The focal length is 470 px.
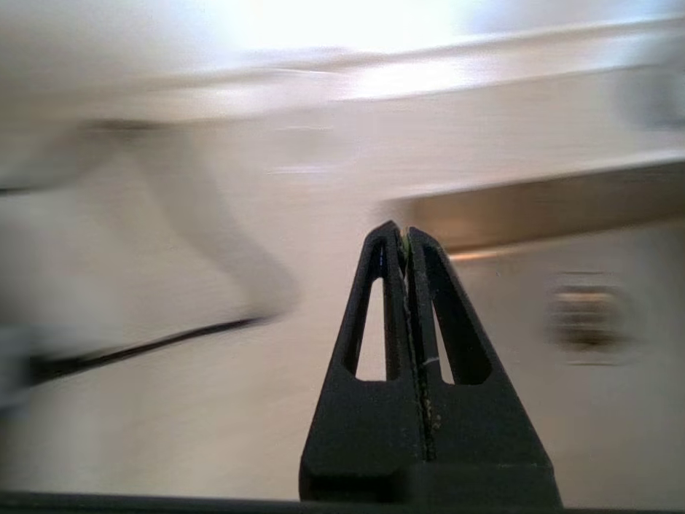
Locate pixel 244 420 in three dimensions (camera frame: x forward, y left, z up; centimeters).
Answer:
(35.4, 7.2, -12.2)

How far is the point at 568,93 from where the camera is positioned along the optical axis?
1.393 ft

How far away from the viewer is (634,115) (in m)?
0.421

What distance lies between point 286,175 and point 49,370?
0.775 feet

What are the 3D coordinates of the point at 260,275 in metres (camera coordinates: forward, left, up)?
(0.382, 0.065, -0.015)

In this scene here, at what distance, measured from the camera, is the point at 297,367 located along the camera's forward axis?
0.365 meters

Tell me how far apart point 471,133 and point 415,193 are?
0.259 feet

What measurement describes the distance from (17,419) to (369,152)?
33.9cm

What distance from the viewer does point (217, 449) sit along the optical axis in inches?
13.73

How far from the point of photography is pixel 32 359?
1.194ft

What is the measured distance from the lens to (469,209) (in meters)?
0.408

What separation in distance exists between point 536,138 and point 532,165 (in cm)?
2.6

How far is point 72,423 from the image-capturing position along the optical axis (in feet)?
1.147

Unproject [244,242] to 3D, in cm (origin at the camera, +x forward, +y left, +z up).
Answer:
(38.9, 7.9, 1.2)

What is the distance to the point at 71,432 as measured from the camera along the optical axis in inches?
13.70

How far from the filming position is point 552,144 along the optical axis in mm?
414

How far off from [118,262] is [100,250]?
0.020 meters

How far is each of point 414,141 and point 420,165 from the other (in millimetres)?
24
